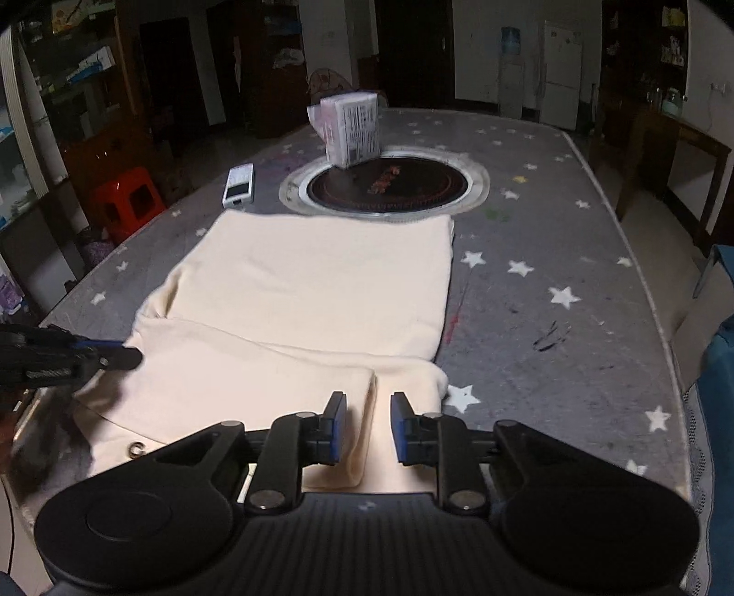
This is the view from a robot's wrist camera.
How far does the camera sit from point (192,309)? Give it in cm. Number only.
28.3
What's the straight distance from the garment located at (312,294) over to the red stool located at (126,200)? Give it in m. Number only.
1.936
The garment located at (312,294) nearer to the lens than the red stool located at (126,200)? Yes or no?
yes
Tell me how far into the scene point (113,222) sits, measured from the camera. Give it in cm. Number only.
156.4
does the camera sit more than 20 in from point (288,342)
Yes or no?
no
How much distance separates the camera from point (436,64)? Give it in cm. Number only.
358.7
